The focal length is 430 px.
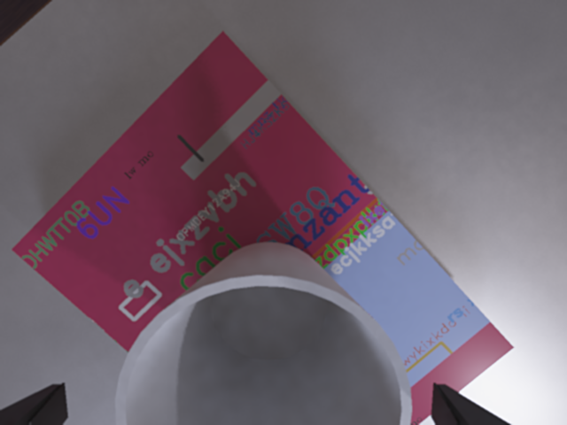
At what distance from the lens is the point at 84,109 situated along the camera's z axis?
218 mm

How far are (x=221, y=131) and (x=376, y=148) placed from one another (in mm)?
83

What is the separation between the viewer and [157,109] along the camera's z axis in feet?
0.61

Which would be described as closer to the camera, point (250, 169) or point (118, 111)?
point (250, 169)

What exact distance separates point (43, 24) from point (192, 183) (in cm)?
11.1

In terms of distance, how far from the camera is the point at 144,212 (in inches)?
7.71

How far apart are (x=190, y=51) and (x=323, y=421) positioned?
17.8cm

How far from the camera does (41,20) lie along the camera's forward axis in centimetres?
20.9

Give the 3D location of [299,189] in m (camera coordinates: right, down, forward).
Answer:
(0.007, -0.010, 0.195)

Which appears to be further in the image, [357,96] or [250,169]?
[357,96]

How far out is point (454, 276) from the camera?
239mm

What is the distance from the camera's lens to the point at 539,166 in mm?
228

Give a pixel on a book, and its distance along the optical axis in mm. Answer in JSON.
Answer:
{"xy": [233, 196], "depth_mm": 195}

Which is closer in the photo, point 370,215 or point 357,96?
point 370,215

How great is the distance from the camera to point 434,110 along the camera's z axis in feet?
0.72

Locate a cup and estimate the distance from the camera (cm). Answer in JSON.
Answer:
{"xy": [264, 351], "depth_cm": 20.6}

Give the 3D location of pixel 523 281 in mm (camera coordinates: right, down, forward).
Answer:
(134, 38, 240)

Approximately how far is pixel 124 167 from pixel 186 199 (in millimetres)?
31

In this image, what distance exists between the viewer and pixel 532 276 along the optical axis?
0.24 m
